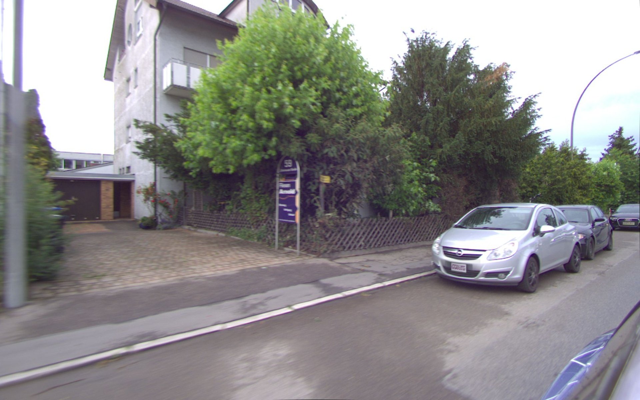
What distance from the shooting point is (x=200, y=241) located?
32.8 ft

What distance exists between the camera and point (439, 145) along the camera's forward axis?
11.2 m

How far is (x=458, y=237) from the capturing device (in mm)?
5943

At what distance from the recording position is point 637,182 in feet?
124

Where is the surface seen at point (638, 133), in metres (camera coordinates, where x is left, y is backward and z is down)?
(-46.07, -47.25, -8.57)

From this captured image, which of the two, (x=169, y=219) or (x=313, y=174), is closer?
(x=313, y=174)

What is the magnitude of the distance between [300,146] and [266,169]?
2389mm

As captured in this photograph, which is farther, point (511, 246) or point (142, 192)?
point (142, 192)

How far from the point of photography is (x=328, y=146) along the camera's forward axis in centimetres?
793

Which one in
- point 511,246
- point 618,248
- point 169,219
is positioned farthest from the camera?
point 169,219

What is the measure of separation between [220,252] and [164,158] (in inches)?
246

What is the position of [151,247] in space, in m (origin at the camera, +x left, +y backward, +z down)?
(4.49, -9.02, 1.34)

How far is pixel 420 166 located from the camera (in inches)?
435

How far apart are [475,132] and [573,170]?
561 inches

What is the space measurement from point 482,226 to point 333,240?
11.3ft

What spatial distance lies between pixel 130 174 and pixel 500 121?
1803 centimetres

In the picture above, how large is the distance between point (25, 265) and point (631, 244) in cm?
1631

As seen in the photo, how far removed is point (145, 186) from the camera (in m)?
16.8

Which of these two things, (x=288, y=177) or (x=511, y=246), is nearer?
(x=511, y=246)

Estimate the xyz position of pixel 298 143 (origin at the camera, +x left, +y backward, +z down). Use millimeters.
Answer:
(389, -7529, -1151)

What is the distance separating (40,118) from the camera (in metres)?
11.2

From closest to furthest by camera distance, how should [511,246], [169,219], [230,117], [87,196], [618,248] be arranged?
[511,246]
[230,117]
[618,248]
[169,219]
[87,196]

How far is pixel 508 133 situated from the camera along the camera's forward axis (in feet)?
35.8
